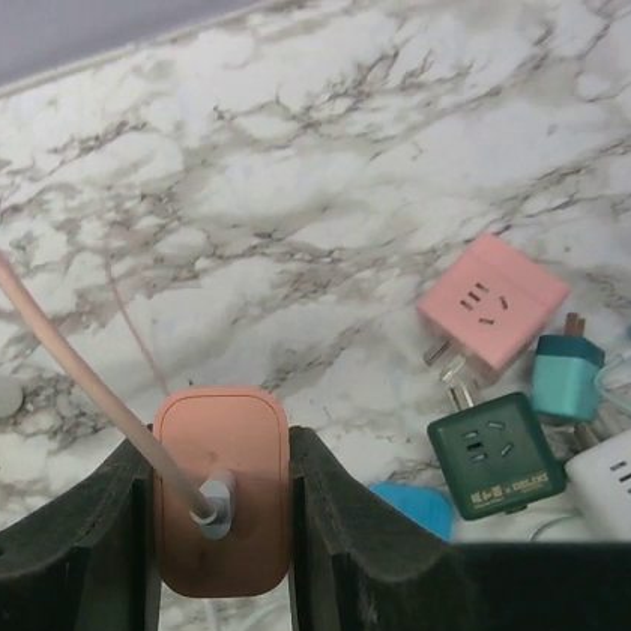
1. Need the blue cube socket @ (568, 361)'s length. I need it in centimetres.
around 4.6 centimetres
